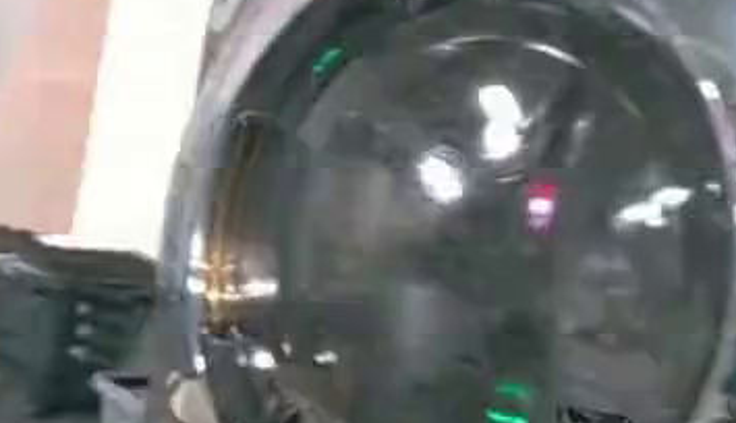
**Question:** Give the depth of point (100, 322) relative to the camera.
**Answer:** 72.4 inches

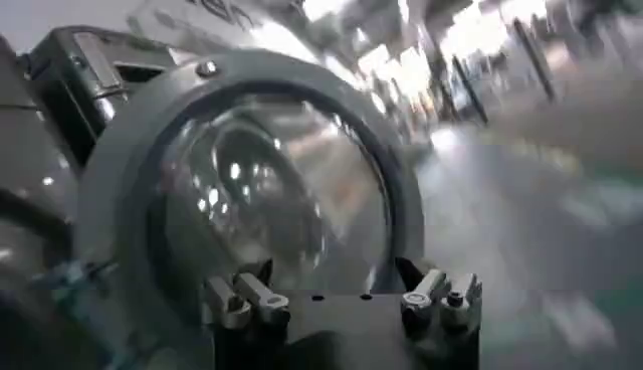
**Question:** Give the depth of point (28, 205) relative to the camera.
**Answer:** 15.8 inches

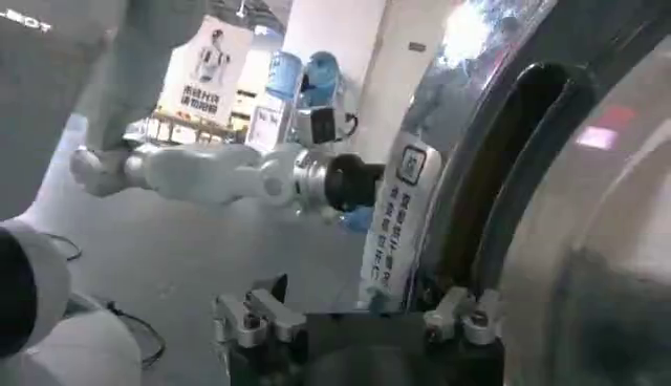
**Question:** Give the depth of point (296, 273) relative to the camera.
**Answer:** 60.8 inches

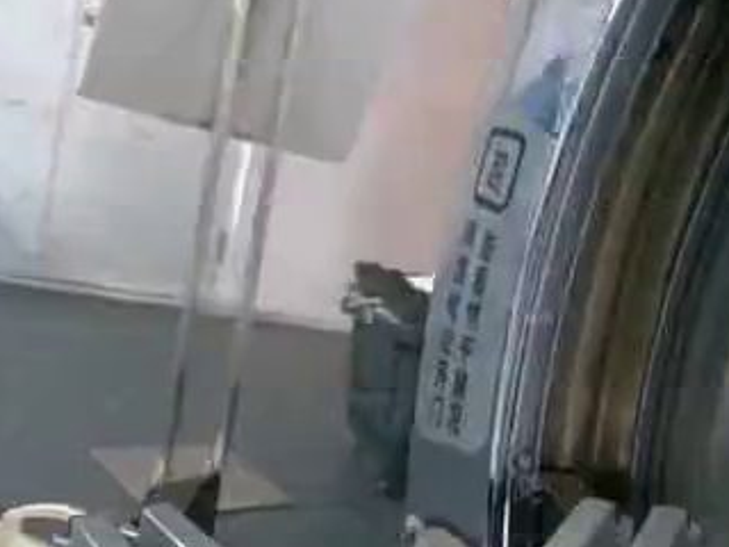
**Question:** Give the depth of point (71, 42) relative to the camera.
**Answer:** 120.5 inches

